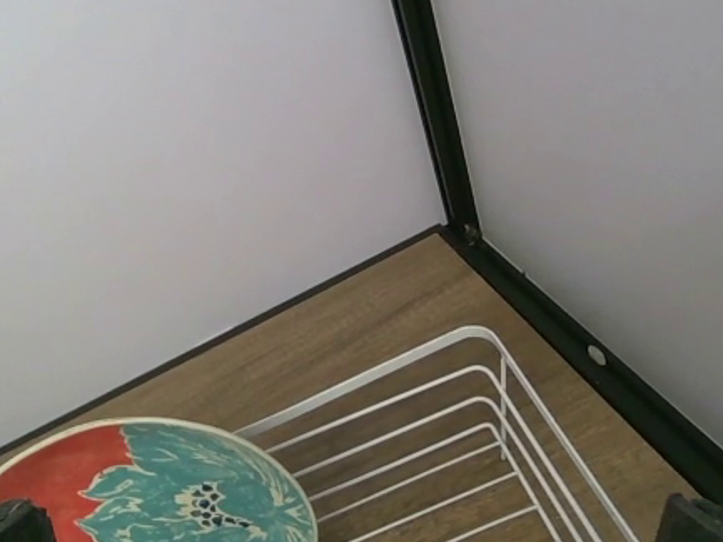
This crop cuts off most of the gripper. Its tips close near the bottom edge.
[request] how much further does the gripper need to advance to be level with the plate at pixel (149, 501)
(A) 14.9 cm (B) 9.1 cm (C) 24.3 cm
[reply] C
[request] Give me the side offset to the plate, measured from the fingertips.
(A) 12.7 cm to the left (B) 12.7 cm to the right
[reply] A
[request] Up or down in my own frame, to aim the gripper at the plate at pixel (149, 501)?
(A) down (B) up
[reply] A
